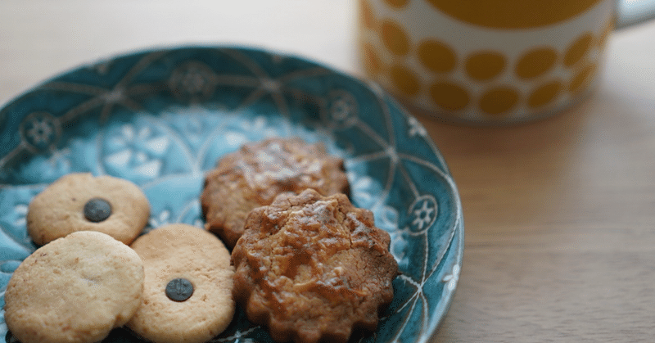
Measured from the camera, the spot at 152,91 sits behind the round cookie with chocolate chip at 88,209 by 50 mm.
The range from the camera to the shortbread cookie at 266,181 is 302 mm.
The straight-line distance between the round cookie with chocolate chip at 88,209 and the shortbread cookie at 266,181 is 63 mm.
